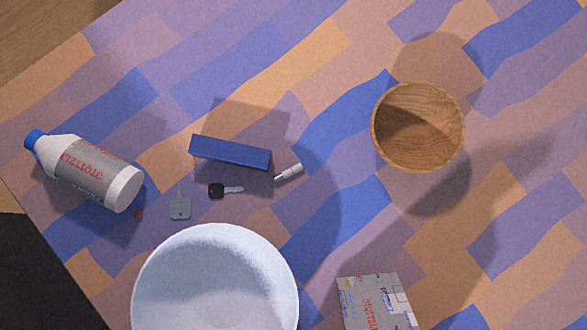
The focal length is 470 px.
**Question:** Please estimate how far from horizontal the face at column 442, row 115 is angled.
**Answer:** approx. 56 deg

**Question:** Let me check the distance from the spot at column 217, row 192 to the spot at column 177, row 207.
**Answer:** approx. 2 in

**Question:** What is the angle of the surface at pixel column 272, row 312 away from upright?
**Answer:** approx. 43 deg

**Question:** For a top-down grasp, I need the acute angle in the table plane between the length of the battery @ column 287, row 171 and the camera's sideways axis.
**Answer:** approx. 28 deg

